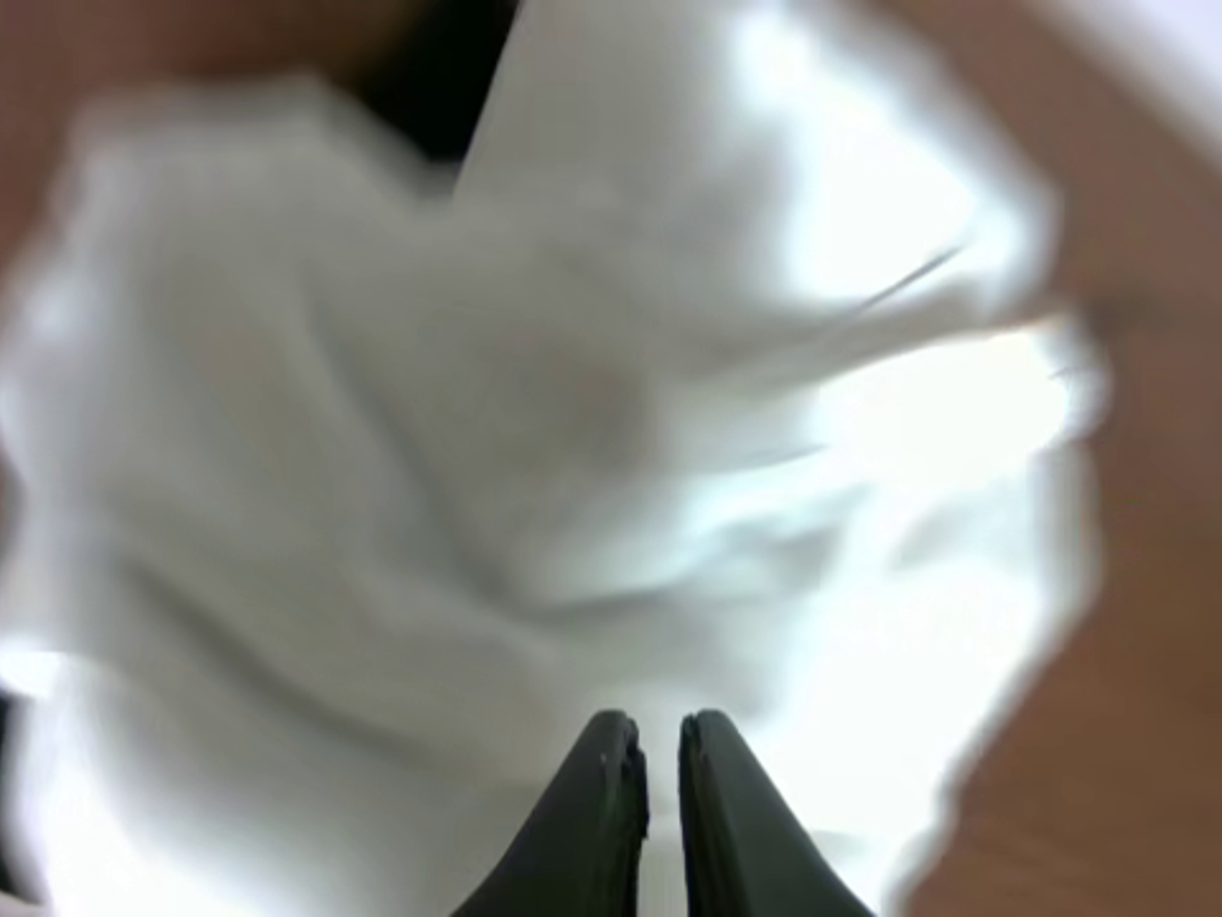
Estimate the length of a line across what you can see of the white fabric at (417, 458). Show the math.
True size ≈ 31.3 cm
Endpoints: (3, 458), (1078, 458)
Size in the image = 1078 - 3 = 1075 px
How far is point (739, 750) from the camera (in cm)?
8.3
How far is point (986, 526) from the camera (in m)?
0.283
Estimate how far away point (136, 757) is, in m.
0.174
